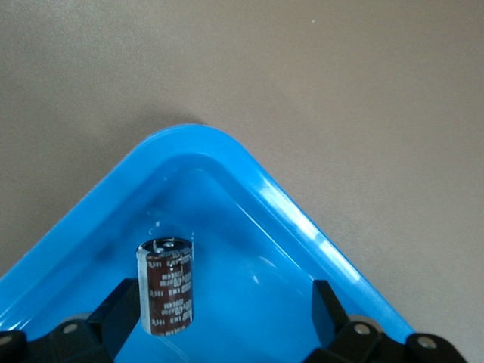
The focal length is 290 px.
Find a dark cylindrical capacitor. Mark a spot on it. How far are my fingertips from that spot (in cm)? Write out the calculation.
Where the fingertips would meet: at (226, 295), depth ≈ 16.4 cm
Dark cylindrical capacitor: at (165, 259), depth ≈ 15.0 cm
Ahead = object depth - fingertip depth = 15.0 - 16.4 = -1.4 cm
Right of the fingertips ≈ -3.0 cm
Down from the fingertips ≈ -2.4 cm
Total distance = sqrt(ahead^2 + right^2 + down^2) = sqrt((-1.4)^2 + (-3.0)^2 + (-2.4)^2) = 4.1 cm
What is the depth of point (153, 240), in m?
0.170
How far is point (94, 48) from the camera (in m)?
0.159
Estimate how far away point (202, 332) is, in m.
0.190
